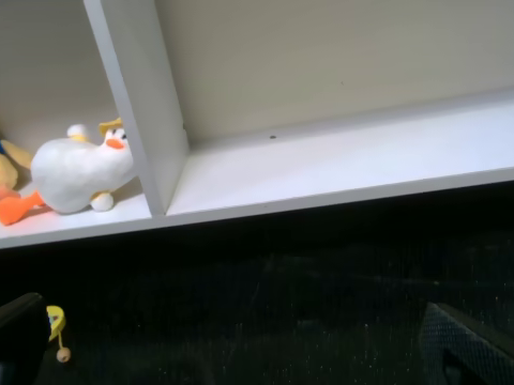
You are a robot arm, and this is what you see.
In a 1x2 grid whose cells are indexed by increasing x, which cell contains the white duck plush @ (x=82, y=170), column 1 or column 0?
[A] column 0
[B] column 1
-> [A]
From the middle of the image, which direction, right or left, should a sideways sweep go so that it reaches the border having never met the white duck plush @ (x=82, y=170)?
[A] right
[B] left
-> [A]
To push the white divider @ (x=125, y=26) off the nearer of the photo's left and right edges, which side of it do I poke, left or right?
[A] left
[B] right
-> [B]
